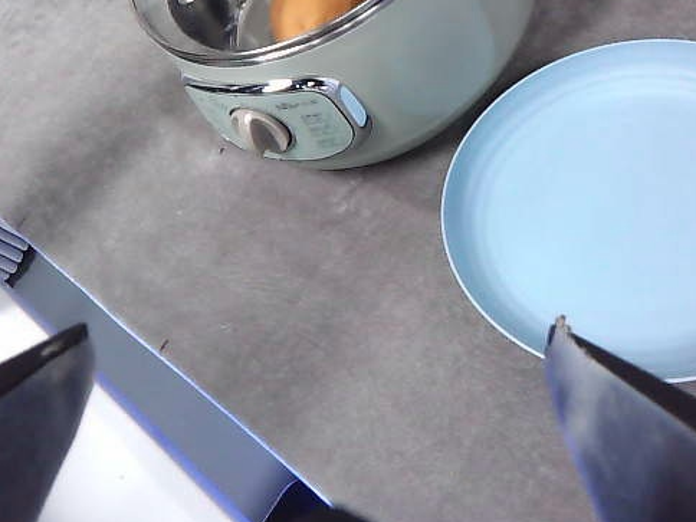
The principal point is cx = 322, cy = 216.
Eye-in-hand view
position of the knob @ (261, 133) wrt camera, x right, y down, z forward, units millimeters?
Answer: (-36, -50, 385)
